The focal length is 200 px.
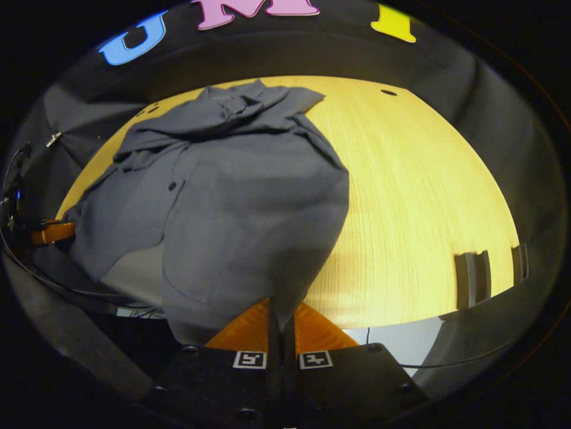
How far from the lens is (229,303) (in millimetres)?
146

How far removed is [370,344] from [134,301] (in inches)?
9.64

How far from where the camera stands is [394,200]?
0.208 m

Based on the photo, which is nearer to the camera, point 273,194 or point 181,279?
point 181,279

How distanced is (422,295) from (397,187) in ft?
0.501

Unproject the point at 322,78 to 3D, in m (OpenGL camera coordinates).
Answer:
(0.132, 0.523, -0.485)

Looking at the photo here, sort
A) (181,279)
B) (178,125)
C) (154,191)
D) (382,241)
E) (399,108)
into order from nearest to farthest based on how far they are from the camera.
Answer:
1. (181,279)
2. (382,241)
3. (154,191)
4. (178,125)
5. (399,108)

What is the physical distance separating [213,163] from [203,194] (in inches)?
2.62

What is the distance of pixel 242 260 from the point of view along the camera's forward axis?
0.171m

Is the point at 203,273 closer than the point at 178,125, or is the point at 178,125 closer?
the point at 203,273

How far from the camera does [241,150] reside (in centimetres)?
27.6

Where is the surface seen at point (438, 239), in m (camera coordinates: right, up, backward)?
(0.184, -0.032, -0.173)

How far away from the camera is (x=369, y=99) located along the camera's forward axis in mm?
388

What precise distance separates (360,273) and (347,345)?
10.3 centimetres

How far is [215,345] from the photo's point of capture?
70 millimetres

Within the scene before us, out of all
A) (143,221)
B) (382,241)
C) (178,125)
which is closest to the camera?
(382,241)

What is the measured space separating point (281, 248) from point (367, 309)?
0.349ft

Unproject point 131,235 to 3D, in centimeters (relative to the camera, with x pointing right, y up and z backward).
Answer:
(-20.8, -3.0, -19.6)

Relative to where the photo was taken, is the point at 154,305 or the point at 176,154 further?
the point at 176,154

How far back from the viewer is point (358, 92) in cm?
41.4

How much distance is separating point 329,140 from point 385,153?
0.094 m

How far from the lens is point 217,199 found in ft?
0.714

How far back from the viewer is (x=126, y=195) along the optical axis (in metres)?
0.241
